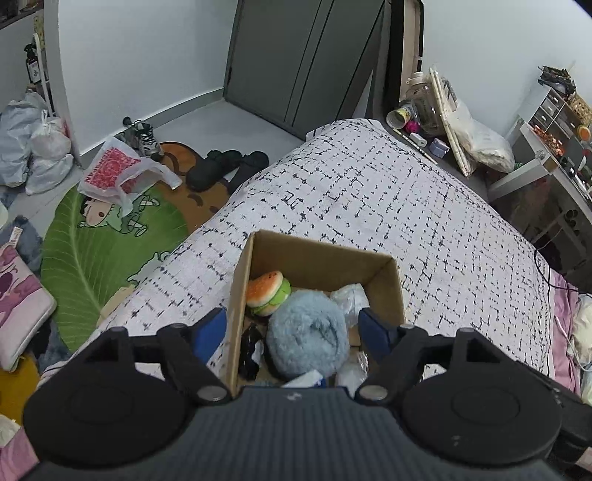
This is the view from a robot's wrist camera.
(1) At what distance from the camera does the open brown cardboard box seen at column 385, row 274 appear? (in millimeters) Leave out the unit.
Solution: 289
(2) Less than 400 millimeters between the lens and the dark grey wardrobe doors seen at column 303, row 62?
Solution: No
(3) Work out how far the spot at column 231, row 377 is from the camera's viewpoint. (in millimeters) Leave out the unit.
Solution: 183
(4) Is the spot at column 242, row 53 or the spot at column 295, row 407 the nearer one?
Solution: spot at column 295, row 407
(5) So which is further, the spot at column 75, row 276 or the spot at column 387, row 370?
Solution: spot at column 75, row 276
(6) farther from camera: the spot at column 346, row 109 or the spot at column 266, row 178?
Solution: spot at column 346, row 109
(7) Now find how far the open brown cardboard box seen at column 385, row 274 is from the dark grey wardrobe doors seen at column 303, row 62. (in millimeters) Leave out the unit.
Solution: 1210
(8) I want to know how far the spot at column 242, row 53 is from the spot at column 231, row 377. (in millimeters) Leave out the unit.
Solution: 1558
